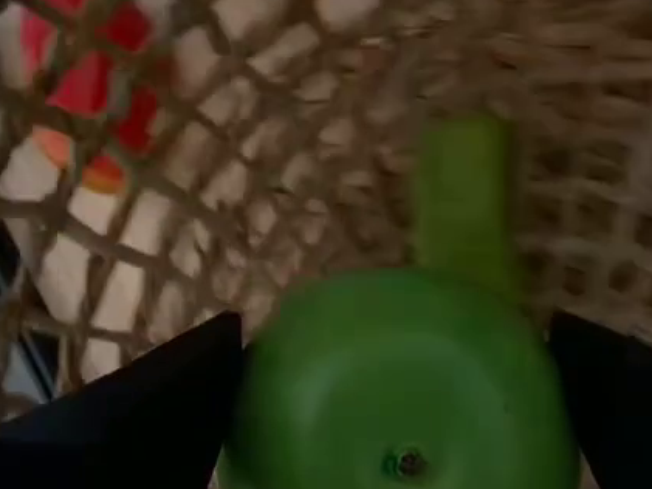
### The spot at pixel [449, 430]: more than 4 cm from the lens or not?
yes

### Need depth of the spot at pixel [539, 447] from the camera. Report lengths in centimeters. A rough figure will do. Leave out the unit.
8

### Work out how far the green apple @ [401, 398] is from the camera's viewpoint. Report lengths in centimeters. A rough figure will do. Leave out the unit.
8

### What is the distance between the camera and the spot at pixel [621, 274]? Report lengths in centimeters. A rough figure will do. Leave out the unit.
18

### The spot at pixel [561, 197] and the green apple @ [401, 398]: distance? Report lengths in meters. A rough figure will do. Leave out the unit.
0.13

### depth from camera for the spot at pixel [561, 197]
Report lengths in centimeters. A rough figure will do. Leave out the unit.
18

